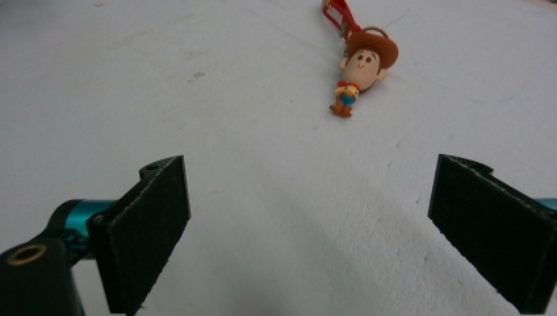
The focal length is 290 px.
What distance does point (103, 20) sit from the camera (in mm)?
297

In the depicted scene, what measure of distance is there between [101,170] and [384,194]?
0.565 feet

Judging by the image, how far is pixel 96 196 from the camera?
0.166 m

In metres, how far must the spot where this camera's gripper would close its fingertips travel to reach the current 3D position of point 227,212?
0.064

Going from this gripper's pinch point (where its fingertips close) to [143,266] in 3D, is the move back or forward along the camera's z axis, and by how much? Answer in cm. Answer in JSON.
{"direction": "back", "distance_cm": 4.2}

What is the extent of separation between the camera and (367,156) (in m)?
0.181

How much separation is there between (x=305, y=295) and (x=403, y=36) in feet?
0.821

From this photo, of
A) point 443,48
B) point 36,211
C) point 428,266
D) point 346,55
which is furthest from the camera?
point 443,48

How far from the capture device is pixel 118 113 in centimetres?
20.8

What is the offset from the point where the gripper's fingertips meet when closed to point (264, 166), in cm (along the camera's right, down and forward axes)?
(-1.7, -0.1, 6.5)

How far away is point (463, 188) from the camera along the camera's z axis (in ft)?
0.270

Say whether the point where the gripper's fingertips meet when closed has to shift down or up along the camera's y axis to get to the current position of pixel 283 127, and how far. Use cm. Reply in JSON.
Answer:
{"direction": "up", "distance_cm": 2.8}

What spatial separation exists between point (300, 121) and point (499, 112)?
14.6 centimetres

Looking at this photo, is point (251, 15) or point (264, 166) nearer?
point (264, 166)

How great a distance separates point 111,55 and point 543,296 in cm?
31.0

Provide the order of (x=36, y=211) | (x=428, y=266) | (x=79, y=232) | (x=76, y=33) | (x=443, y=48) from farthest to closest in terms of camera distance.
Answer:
1. (x=76, y=33)
2. (x=443, y=48)
3. (x=36, y=211)
4. (x=428, y=266)
5. (x=79, y=232)

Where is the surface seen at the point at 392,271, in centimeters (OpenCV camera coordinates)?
(5.5, 5.6, 13.8)

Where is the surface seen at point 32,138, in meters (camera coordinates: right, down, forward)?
(-0.169, -0.013, 0.195)

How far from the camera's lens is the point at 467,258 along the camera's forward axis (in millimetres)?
81

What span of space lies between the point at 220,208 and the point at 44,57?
0.236 m

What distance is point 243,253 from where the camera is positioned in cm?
14.5

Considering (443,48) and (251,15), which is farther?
(251,15)

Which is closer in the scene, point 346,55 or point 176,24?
point 346,55

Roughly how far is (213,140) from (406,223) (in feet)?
0.418

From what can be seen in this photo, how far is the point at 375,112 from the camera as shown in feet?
0.676

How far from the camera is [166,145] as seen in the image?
18.9 cm

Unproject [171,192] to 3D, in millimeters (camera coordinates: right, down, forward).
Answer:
(-32, 11, 86)
